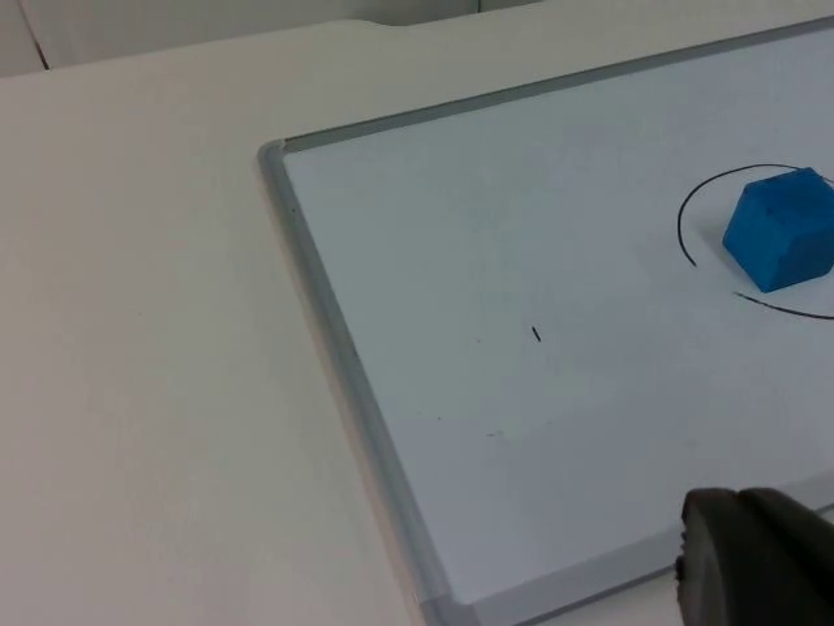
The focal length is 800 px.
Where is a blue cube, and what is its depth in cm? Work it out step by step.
Location: (782, 227)
Endpoints: (767, 179), (798, 283)
Apparent span = √((798 − 767)² + (283 − 179)²) = 109 px
True span ≈ 6.8 cm
Depth = focal length × true span ÷ apparent span = 800 × 6.8 ÷ 109 = 49.9 cm
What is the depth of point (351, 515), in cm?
40.9
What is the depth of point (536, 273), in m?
0.517
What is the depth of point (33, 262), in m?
0.527
